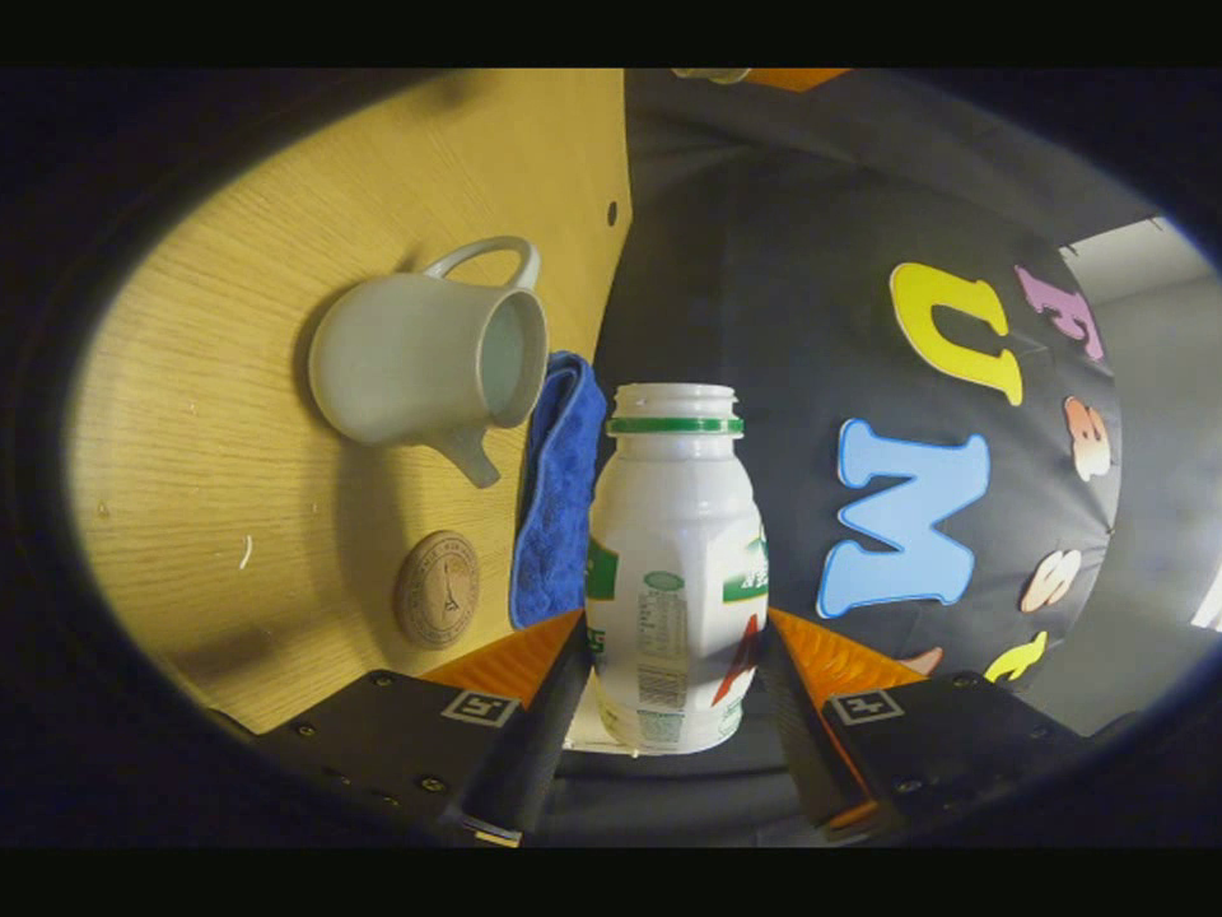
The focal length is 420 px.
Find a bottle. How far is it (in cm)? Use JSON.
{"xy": [677, 575], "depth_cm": 10.5}
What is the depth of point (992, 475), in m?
0.506
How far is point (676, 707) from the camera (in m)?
0.116
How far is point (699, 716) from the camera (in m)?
0.118
